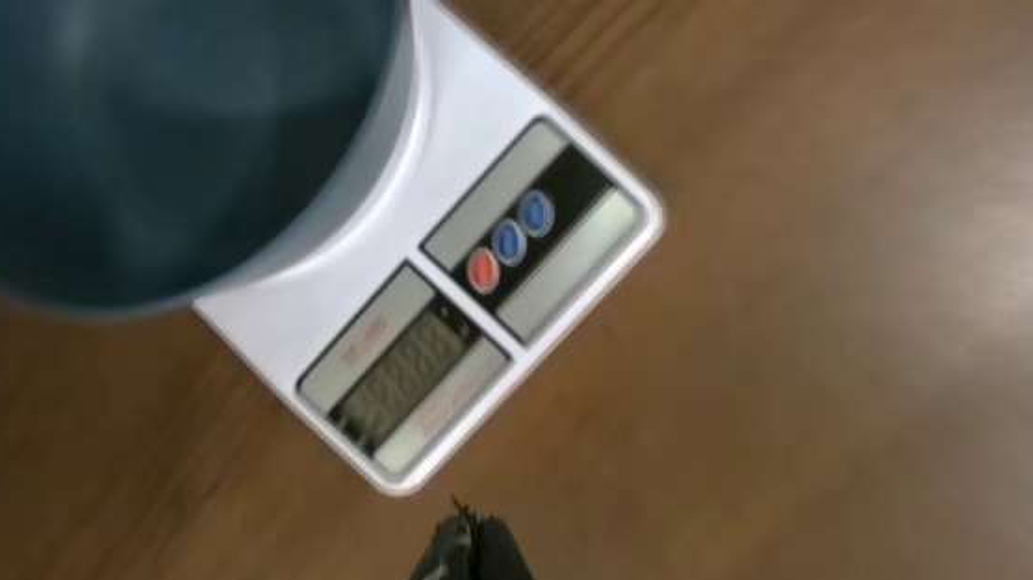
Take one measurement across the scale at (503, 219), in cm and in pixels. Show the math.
Physical size ≈ 15.3 cm
Edges: (277, 394), (553, 101)
Apparent size = √((553 - 277)² + (394 - 101)²) = 403 px
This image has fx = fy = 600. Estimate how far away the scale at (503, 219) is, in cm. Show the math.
Distance from the camera = focal length · physical size / apparent size = 600 · 15.3 / 403 = 22.8 cm
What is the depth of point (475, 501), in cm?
24.5
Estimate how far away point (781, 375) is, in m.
0.226
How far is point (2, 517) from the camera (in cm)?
28.3
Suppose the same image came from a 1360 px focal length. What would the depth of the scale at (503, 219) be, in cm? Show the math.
Distance from the camera = focal length · physical size / apparent size = 1360 · 15.3 / 403 = 51.6 cm
